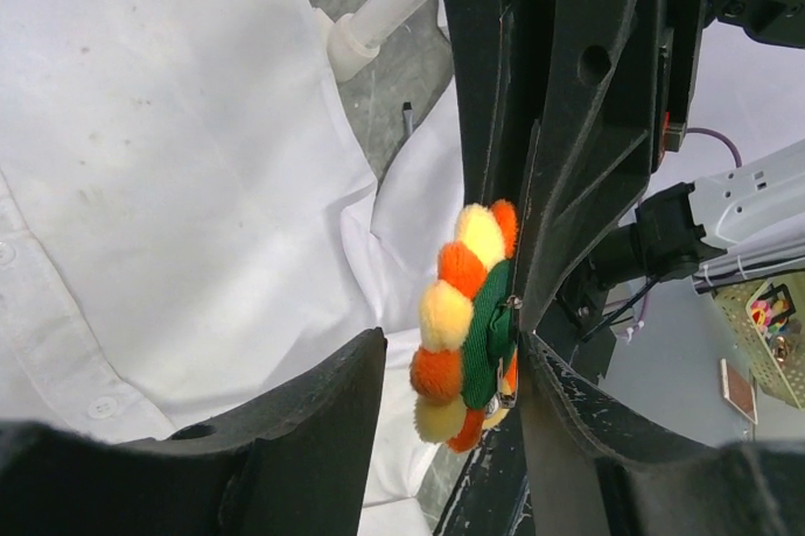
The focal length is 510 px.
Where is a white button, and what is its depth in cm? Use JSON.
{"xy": [102, 408], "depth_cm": 22.4}
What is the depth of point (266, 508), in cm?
6.5
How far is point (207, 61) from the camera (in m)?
0.31
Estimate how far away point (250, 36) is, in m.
0.33
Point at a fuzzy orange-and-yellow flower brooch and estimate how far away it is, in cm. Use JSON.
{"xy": [462, 366], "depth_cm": 12.3}
